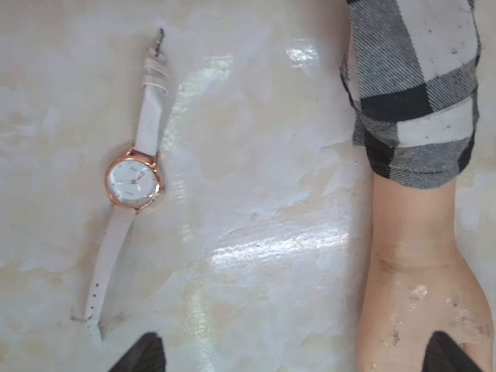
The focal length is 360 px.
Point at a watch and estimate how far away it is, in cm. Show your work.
Pixel: (132, 173)
Edges: (104, 180), (163, 189)
Span in the image = sqrt((163 - 104)^2 + (189 - 180)^2) = 60 px
Physical span ≈ 3.2 cm
Depth = focal length * physical span / span in the image = 360 * 3.2 / 60 = 19.2 cm
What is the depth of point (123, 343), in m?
0.233
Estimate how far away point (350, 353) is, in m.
0.255
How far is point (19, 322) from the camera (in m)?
0.221
